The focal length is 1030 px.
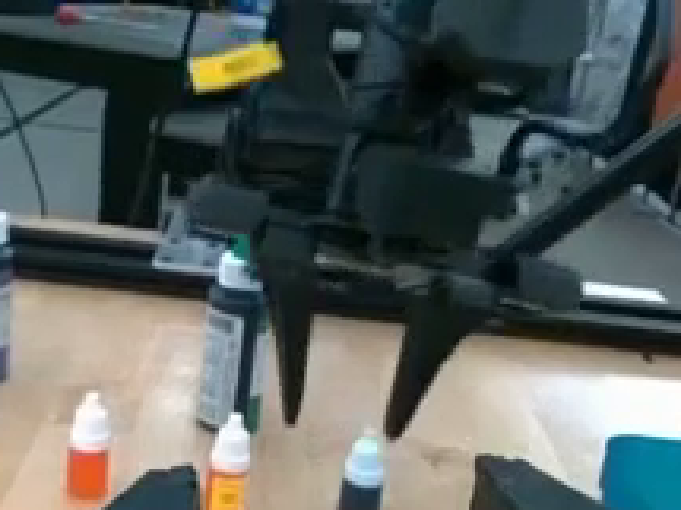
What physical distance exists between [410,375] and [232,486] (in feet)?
0.319

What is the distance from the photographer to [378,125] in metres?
0.447

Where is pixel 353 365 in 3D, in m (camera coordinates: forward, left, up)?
(0.686, -0.007, -0.074)

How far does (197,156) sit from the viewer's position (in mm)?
1096

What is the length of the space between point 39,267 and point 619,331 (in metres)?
0.445

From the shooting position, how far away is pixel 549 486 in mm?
98

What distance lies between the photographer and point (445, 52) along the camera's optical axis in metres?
0.402

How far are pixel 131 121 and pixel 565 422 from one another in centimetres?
68.5

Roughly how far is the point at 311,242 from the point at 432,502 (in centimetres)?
15.5

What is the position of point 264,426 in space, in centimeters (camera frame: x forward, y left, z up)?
(57.6, 4.4, -9.7)

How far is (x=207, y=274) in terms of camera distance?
30.72 inches

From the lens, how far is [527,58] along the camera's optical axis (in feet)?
1.314

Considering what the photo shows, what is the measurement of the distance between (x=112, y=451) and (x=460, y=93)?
250 mm

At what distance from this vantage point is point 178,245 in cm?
83.2

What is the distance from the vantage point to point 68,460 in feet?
1.527

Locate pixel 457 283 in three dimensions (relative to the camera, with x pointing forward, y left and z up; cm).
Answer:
(46.2, -5.0, -1.3)

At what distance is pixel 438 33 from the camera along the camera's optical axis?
0.394m

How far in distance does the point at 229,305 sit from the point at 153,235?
376 millimetres
